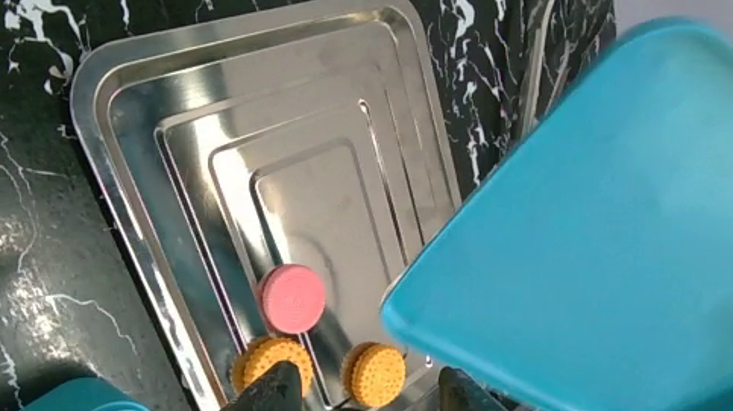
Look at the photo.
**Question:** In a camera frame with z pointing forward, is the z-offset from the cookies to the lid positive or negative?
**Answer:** Negative

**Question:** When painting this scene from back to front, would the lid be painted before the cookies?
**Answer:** No

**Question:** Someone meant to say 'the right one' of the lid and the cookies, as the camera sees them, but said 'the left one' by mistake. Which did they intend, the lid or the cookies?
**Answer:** The lid

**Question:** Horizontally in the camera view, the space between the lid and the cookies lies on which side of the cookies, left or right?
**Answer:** Right

